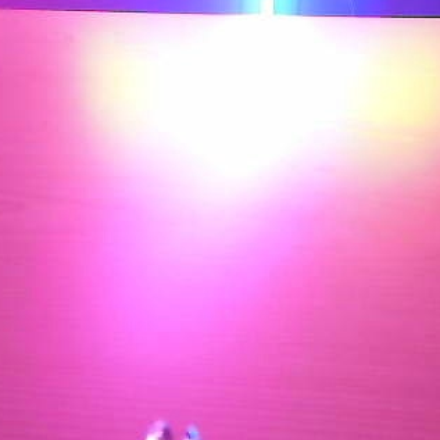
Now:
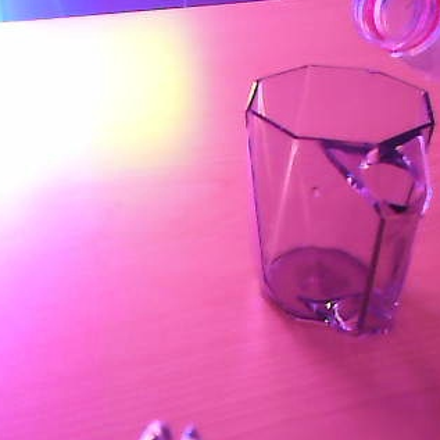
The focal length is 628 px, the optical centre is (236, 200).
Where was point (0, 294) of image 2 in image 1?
[349, 285]
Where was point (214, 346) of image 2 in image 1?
out of view
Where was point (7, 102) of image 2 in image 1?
[344, 93]
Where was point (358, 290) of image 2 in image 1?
out of view
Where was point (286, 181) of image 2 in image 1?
out of view
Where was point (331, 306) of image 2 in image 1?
out of view
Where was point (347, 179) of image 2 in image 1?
out of view
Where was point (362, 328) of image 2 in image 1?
out of view
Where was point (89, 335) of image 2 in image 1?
out of view
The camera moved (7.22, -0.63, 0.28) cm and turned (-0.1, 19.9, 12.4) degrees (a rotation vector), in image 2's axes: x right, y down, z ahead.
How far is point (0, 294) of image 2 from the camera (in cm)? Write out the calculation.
Same point in image 1: (349, 285)
Lens distortion: small
Corrected for the turn = (349, 285) rotated by (0.1, -19.9, -12.4) degrees = (146, 281)
Parallax in x = 146 - 0 = 146 px
Pixels from centre = 146 - 236 = -90 px
Depth = (focal length * move right - pixels from centre * move ahead) / parallax = (628 * 7.22 - (-90) * 0.28) / 146 = (4534.16 - (-25.2)) / 146 = 4559.36 / 146 = 31.2 cm
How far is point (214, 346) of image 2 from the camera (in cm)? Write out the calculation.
Same point in image 1: out of view, so can't triangulate
Estimated depth ≈ 29.1 cm
